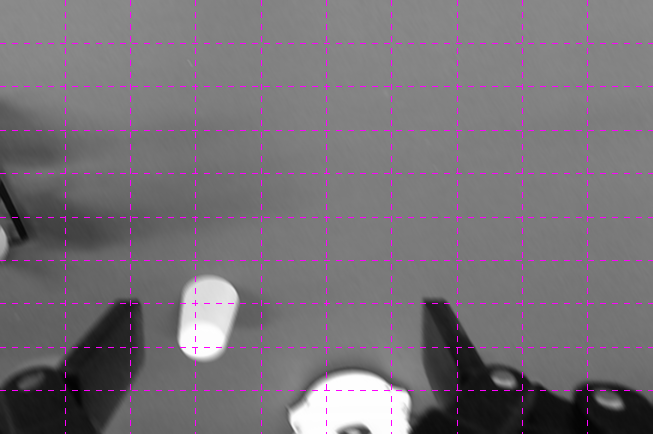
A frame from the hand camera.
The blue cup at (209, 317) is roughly 3in across.
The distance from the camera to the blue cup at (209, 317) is 23in.
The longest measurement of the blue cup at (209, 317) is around 4in.
